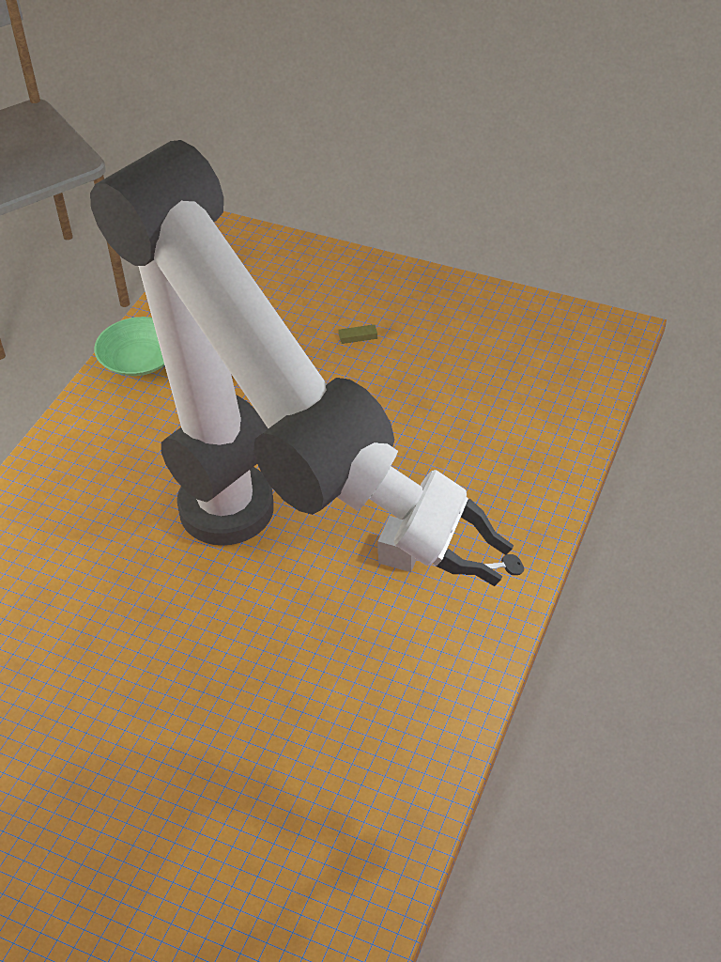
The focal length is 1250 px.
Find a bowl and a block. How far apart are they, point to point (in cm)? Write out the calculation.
Bowl: pixel (130, 348), depth ≈ 205.7 cm
Block: pixel (358, 333), depth ≈ 205.5 cm
Gap in the image plane ≈ 37.7 cm
Depth gap = 205.7 − 205.5 = 0.2 cm
Distance = √(gap in the image plane² + depth gap²) = √(37.7² + 0.2²) = 37.7 cm
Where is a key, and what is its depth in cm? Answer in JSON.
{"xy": [509, 565], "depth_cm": 138.7}
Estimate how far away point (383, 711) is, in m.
1.589
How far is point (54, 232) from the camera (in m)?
3.779
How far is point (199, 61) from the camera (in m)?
4.430
